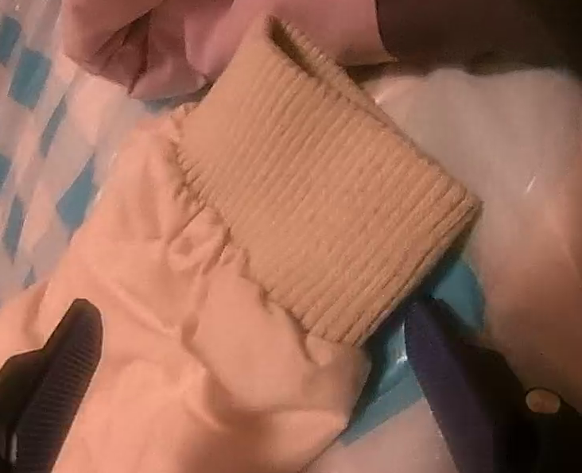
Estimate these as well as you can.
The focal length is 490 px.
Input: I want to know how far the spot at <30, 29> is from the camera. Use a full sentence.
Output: Judging by eye, the spot at <30, 29> is 44 cm from the camera.
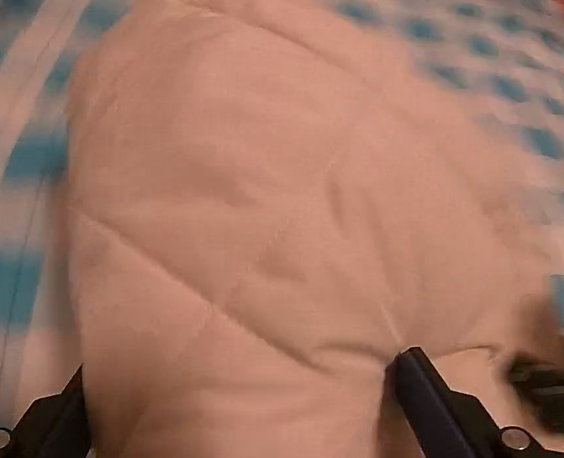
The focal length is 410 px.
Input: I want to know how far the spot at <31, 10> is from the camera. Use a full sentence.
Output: Judging by eye, the spot at <31, 10> is 34 cm from the camera.
